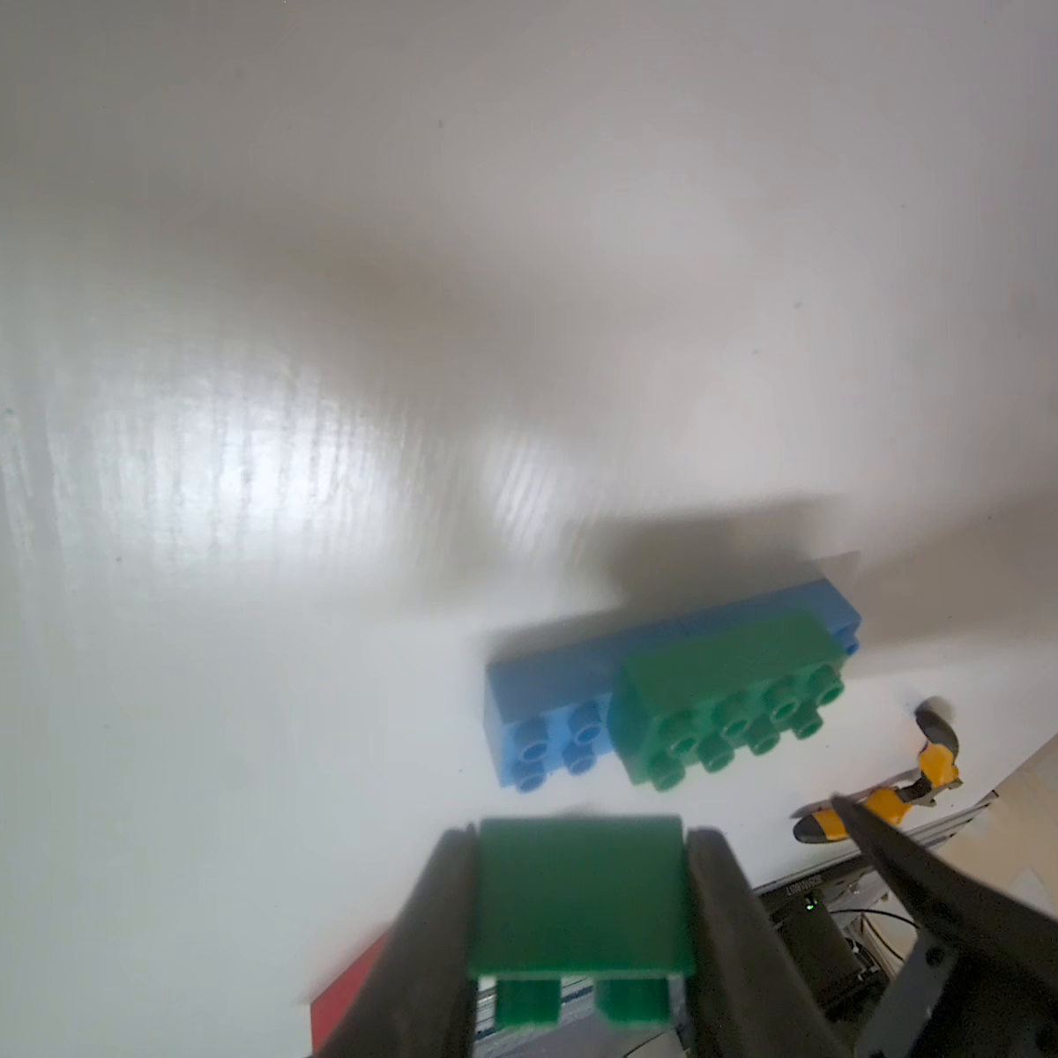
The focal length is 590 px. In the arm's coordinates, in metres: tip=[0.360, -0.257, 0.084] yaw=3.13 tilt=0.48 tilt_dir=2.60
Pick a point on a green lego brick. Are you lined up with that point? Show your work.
Green lego brick: at (581, 903)
Spot straight below the gripper: (585, 860)
Gap right in the image ≈ -0.005 m
Gap up in the image ≈ 0.013 m (measured in the arm's xy plane; from this camera angle, the point appears below the landing spot)
Image right, in the arm's axes = (cos(yaw), sin(yaw)) = (cos(3.13), sin(3.13)) = (-1.000, 0.012)
Image up, in the arm's axes = (-sin(yaw), cos(yaw)) = (-0.012, -1.000)
Move = gap right × image right + gap up × image up = -0.005 × (-1.000, 0.012) + 0.013 × (-0.012, -1.000) = (0.005, -0.013) m
Target = tip + move = (0.360, -0.257) + (0.005, -0.013) = (0.365, -0.270) m
Length of the move = √(0.005² + (-0.013)²) = 0.014 m
Lined up (within 0.02 m)? 0.014 < 0.02, so yes
